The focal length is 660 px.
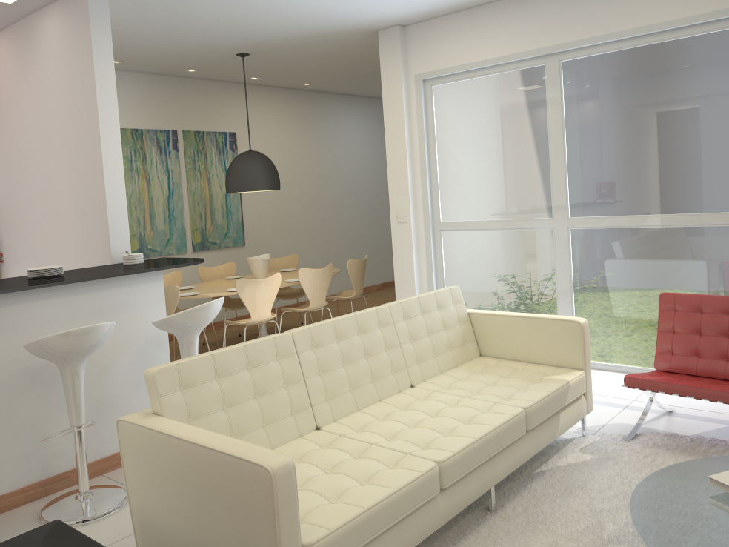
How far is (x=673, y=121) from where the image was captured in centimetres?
486

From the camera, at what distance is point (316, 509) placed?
2479mm

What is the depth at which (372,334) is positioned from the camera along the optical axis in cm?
374

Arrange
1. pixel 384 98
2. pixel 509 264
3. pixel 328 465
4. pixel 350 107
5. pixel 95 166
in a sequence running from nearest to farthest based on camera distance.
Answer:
pixel 328 465 → pixel 95 166 → pixel 509 264 → pixel 384 98 → pixel 350 107

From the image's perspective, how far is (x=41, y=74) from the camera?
510 centimetres

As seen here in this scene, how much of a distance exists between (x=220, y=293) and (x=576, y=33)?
3988 mm

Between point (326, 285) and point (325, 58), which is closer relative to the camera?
point (326, 285)

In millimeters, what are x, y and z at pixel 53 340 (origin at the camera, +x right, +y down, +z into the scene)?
(-1553, 333, 3313)

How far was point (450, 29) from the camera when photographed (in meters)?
5.91

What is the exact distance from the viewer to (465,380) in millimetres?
4001

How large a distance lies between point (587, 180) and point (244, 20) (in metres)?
3.27

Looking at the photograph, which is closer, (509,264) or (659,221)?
(659,221)

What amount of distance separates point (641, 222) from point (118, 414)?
13.2ft

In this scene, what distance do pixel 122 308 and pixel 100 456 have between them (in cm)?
90

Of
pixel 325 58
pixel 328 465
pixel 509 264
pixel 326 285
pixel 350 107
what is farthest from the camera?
pixel 350 107

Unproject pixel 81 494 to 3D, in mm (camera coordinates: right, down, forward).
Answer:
(-1521, 1183, 3617)

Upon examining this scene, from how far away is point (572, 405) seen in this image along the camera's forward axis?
386 centimetres

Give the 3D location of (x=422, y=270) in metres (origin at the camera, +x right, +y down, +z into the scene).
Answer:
(0.57, -0.03, 6.49)

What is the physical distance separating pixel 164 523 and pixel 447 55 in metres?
4.75

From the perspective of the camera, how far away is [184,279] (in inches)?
319

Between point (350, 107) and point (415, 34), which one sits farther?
point (350, 107)

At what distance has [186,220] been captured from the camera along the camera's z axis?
8.09 meters

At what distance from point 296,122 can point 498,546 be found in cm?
748
